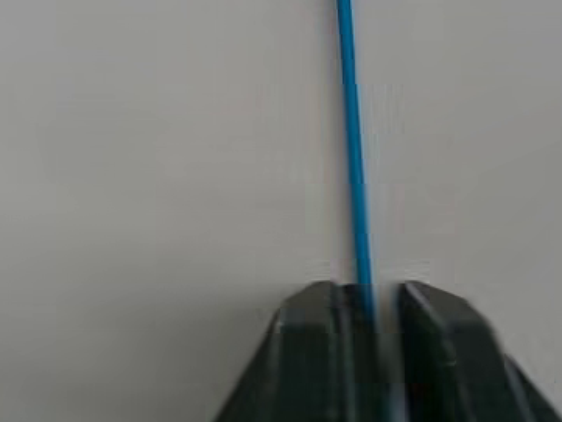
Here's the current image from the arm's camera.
Find the depth of the point at (x=411, y=288).
(A) 0.05 metres
(B) 0.09 metres
(C) 0.03 metres
=> B
how far between the point at (x=449, y=187) and the point at (x=411, y=288)
(A) 0.02 metres
(B) 0.01 metres
=> A
The point at (x=449, y=187) — depth?
(A) 0.10 metres
(B) 0.03 metres
(C) 0.06 metres
(D) 0.04 metres
=> A
How far back from the lens is the point at (x=371, y=235)?
(A) 0.10 metres
(B) 0.05 metres
=> A
Depth reading at the point at (x=358, y=139)?
(A) 0.24 metres
(B) 0.16 metres
(C) 0.10 metres
(D) 0.07 metres
=> C
What's the depth of the point at (x=251, y=70) in this frame?
(A) 0.05 metres
(B) 0.11 metres
(C) 0.22 metres
=> B
Distance between the point at (x=371, y=235) and the point at (x=251, y=70) please
(A) 0.03 metres
(B) 0.02 metres
=> A
